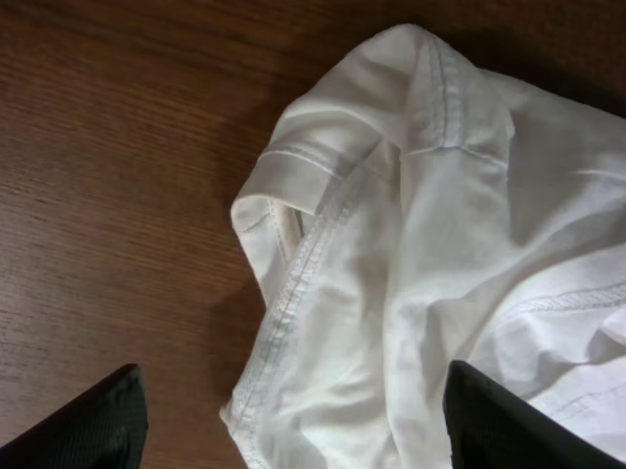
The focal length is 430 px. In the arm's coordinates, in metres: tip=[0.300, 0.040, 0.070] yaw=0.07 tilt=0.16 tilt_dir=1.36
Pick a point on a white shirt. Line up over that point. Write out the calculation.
White shirt: pixel (475, 222)
Where the gripper would land: (289, 285)
Error right in the picture ≈ 0.060 m
Error up in the picture ≈ 0.025 m
Picture right, in the arm's axes = (cos(yaw), sin(yaw)) = (cos(0.07), sin(0.07)) = (0.998, 0.070)
Picture up, in the arm's axes = (-sin(yaw), cos(yaw)) = (-0.070, 0.998)
Move = error right · picture right + error up · picture up = 0.060 · (0.998, 0.070) + 0.025 · (-0.070, 0.998) = (0.058, 0.029) m
New position = tip + move = (0.300, 0.040) + (0.058, 0.029) = (0.358, 0.069) m
Distance to move = √(0.058² + 0.029²) = 0.065 m
Lined up before the move (within 0.02 m)? 0.065 ≥ 0.02, so no
